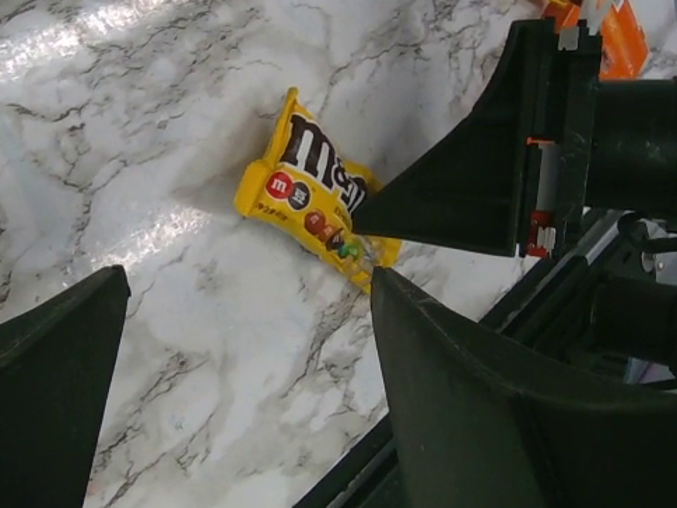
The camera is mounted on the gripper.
Across the image, toward the yellow packet at pixel 301,189, which way does the orange pack at pixel 624,56 need to go? Left or right?
Answer: left
Which way, up or down in the image, would the yellow packet at pixel 301,189 have to slide to end up at the orange pack at pixel 624,56?
Answer: up
From the camera's point of view, does the orange pack at pixel 624,56 need to move closer or farther to get to the yellow packet at pixel 301,189?
Answer: closer
